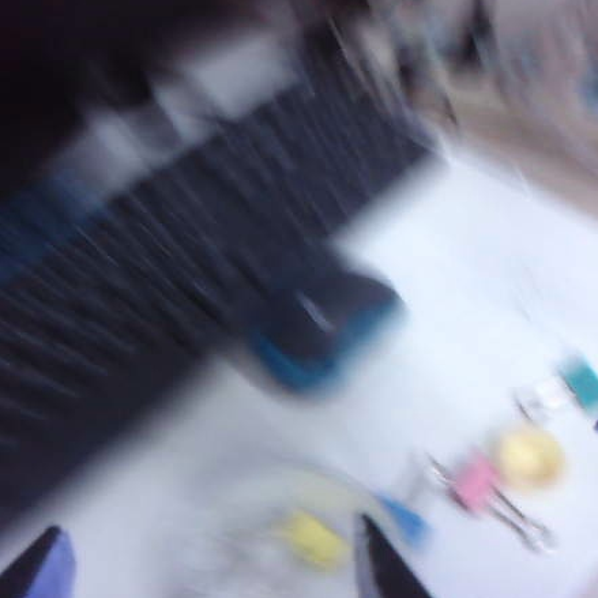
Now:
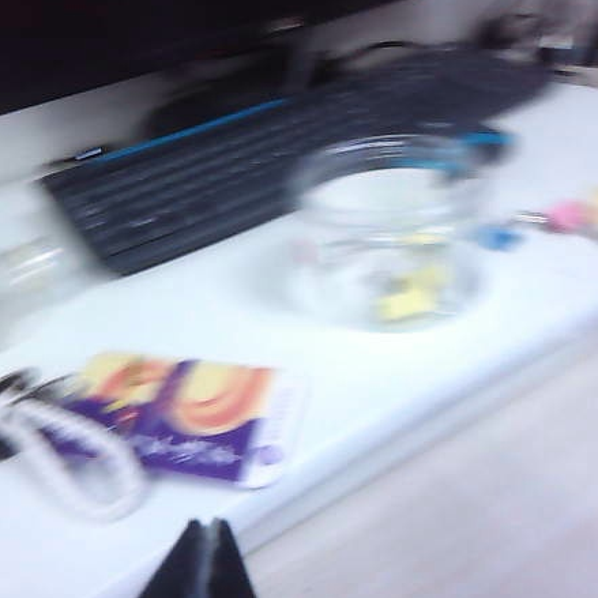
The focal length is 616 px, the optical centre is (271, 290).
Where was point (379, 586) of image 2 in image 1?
out of view
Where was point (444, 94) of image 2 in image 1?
[308, 198]
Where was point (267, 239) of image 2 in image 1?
[97, 523]
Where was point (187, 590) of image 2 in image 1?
on the gripper
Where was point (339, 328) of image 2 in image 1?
out of view
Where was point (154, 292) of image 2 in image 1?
out of view
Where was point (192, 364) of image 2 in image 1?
out of view
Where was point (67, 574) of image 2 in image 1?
out of view
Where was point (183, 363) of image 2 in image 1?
out of view
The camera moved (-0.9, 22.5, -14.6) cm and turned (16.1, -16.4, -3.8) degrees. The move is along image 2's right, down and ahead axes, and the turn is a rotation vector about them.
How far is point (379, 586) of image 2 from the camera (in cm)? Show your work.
In image 1: out of view, so can't triangulate
Depth by eye ~ 26.6 cm
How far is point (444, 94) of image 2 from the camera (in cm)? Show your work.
In image 1: (308, 198)
Lens distortion: small
Corrected for the turn = (308, 198) rotated by (-16.1, 16.4, 3.8) degrees = (495, 382)
Disparity in y = 382 - 94 = 288 px
Pixels from centre = 382 - 290 = 92 px
Depth = (focal length * move down - pixels from centre * move ahead) / disparity = (616 * 22.5 - 92 * (-14.6)) / 288 = (13860 - (-1343.2)) / 288 = 15203.2 / 288 = 52.8 cm
